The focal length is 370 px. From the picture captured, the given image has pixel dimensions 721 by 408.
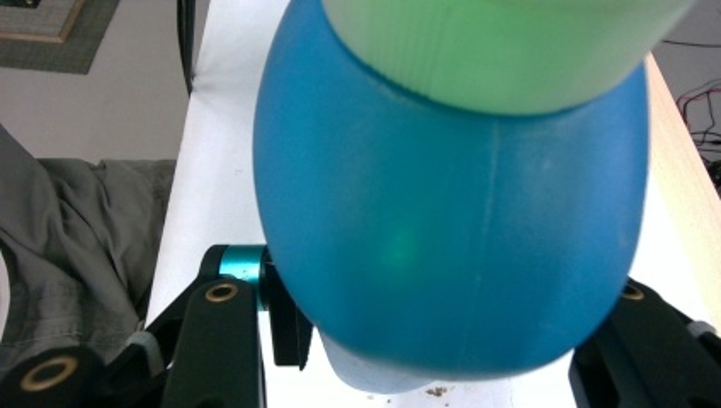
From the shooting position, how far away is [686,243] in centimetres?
39.3

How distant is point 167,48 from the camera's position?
138.5 cm

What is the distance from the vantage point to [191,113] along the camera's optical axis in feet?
1.29

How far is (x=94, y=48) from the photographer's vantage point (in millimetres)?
1362

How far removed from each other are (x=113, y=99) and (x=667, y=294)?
154.2 centimetres

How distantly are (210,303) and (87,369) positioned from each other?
0.062ft

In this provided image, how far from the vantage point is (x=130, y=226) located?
1.200 feet

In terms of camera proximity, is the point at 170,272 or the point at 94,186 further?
the point at 94,186

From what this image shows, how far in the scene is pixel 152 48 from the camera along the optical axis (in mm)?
1380

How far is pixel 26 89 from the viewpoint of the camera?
1268mm

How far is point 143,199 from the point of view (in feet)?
1.27

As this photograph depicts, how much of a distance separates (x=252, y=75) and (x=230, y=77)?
0.080ft

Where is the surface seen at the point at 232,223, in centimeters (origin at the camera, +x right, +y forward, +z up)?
(-12.0, 34.6, -1.9)

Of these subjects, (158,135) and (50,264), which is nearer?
(50,264)

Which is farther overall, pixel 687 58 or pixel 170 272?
pixel 687 58

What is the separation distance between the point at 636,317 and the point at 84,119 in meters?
1.55

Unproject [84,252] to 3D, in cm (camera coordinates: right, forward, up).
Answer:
(-25.3, 33.7, -4.5)

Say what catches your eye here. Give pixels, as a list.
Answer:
- bottle [451,221]
